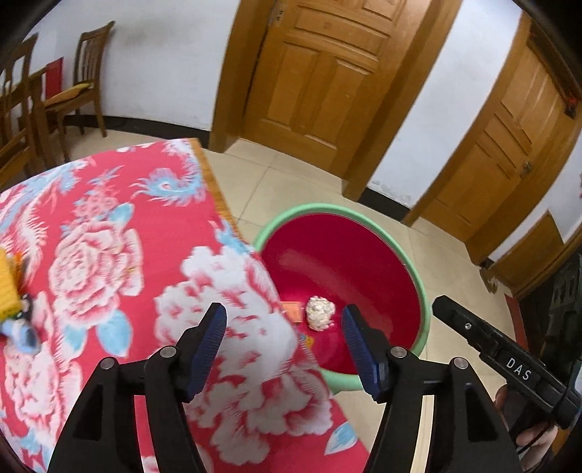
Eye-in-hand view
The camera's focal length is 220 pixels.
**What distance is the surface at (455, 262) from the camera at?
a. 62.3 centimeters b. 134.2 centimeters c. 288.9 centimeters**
b. 134.2 centimeters

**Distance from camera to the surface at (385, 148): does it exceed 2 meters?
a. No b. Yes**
a. No

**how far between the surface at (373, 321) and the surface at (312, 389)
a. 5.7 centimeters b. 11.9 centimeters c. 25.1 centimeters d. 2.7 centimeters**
c. 25.1 centimeters

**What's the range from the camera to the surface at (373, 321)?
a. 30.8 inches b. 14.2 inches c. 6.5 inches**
b. 14.2 inches

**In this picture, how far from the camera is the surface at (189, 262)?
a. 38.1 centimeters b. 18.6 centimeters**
b. 18.6 centimeters

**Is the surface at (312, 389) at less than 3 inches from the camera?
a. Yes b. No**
b. No

